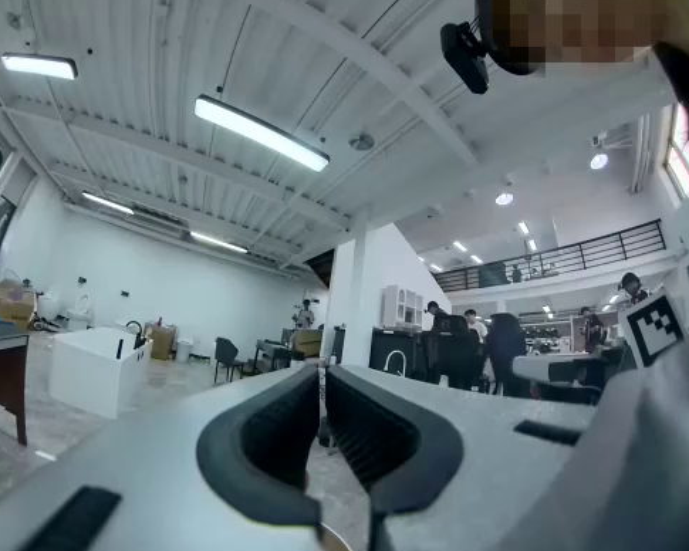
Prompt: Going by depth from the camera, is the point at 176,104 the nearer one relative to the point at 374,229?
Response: Yes.

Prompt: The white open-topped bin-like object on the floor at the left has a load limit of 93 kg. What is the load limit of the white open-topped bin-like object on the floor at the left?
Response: 93 kg

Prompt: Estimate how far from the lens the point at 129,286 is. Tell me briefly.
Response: The camera is 3.15 m from the point at 129,286.

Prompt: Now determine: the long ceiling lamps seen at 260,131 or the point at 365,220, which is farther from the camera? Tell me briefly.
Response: That would be the point at 365,220.

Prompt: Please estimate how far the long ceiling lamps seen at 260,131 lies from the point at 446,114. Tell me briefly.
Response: ~1.43 m

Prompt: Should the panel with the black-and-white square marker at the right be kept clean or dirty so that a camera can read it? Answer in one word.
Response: Clean

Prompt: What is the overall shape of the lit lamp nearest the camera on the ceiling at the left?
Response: A long, thin rectangle

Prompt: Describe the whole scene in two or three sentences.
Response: This is a wide-angle view of a large, bright indoor space with white walls, a white beamed ceiling and an upper level behind a dark railing. Several people are in the background among desks and dark chairs, while boxes and a white open-topped bin-like object stand on the floor at the left. Dark gripper jaws fill the lower middle of the view.

